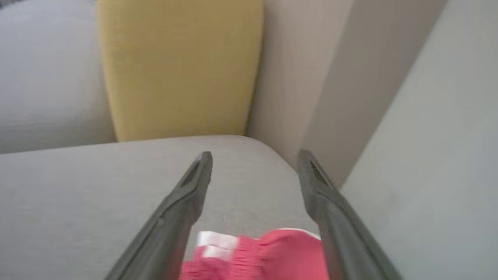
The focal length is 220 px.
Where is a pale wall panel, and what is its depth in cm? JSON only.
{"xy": [321, 62], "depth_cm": 36.4}
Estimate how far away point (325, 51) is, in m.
0.355
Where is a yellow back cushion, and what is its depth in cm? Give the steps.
Position in the image: (177, 49)
Opposite edges: (101, 53), (260, 53)
Size in pixels = 260 − 101 = 159 px
Physical size ≈ 29.8 cm
Distance = focal length × physical size / size in pixels = 220 × 29.8 / 159 = 41.2 cm
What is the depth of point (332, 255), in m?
0.067
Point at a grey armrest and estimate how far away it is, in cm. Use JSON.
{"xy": [452, 140], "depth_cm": 42.0}
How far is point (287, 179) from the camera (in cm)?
35.1
